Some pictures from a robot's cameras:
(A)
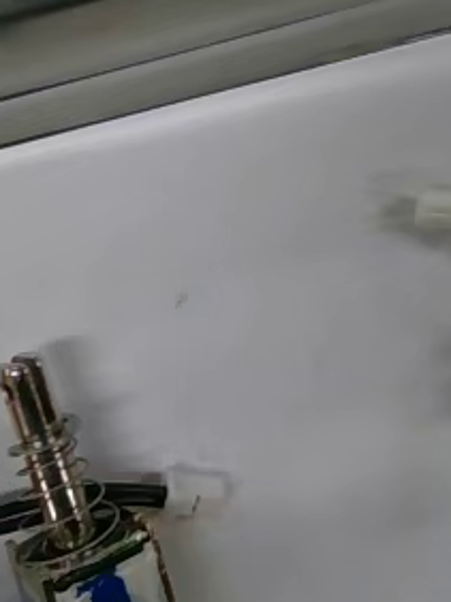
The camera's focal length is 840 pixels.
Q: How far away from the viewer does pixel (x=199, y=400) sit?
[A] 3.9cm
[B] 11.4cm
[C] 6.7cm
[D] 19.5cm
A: B
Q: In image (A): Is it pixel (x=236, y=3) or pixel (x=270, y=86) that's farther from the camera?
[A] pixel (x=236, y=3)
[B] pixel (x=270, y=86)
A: B
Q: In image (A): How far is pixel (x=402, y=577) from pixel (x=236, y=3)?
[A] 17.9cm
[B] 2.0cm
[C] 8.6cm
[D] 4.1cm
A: C
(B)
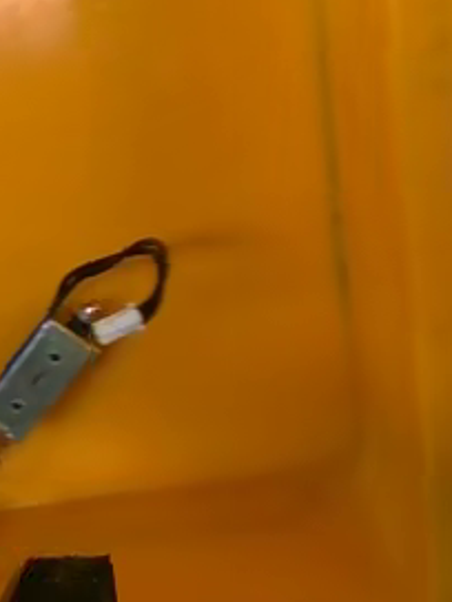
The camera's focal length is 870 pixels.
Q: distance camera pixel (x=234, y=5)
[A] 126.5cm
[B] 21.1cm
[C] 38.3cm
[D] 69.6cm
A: B
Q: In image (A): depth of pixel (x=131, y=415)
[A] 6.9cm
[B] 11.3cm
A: B
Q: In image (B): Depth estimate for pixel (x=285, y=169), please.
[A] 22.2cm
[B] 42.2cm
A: A
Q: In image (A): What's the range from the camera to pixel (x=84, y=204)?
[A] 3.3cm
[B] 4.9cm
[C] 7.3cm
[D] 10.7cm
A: D
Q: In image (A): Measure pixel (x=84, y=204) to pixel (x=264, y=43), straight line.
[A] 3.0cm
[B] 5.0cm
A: A
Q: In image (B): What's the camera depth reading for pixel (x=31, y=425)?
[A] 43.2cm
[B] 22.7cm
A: B
